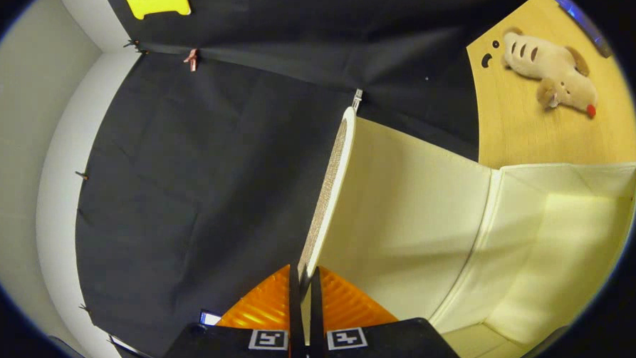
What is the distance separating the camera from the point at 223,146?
2.562 feet

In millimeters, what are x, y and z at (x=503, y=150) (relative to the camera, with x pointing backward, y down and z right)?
(-380, -63, 398)

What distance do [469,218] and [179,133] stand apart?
94.6 centimetres

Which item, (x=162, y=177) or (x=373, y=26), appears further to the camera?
(x=162, y=177)

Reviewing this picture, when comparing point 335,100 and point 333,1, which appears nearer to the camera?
point 333,1

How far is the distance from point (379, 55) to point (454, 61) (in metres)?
0.27

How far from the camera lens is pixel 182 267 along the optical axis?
0.69 metres

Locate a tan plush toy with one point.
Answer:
(553, 76)

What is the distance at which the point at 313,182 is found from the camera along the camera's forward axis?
0.78m

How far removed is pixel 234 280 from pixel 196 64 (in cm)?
105.2

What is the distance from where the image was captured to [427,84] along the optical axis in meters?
0.74

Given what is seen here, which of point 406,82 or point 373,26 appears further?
point 406,82

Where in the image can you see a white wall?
(15, 148)

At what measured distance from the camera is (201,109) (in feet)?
2.64

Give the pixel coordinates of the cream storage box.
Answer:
[557, 247]

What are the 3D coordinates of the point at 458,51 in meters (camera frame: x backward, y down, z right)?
(-0.554, -0.470, 0.472)

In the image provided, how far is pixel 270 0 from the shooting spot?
0.50m

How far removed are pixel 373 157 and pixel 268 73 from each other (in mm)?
853

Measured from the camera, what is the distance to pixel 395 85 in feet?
2.54

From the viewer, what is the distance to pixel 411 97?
777 millimetres
